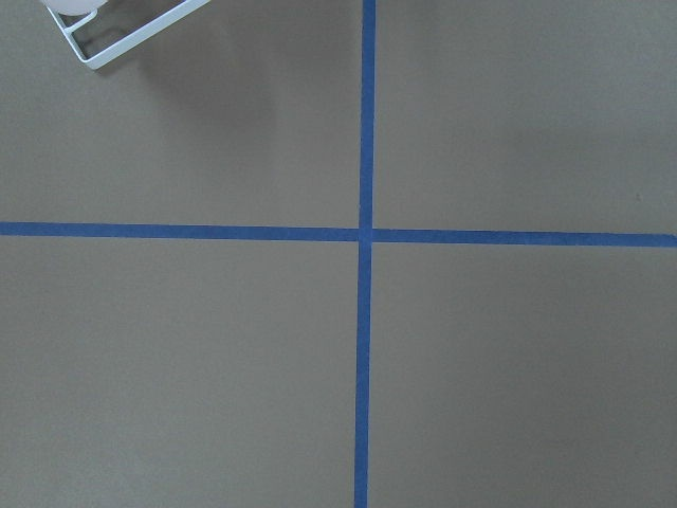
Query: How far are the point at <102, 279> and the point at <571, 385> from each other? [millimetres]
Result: 360 millimetres
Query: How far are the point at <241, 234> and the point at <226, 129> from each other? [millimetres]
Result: 79 millimetres
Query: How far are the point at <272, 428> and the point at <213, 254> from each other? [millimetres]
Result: 137 millimetres
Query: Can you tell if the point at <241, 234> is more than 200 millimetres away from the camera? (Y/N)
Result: Y
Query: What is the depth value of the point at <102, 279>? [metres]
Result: 0.365 metres
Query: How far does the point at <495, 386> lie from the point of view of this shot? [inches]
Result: 14.5 inches
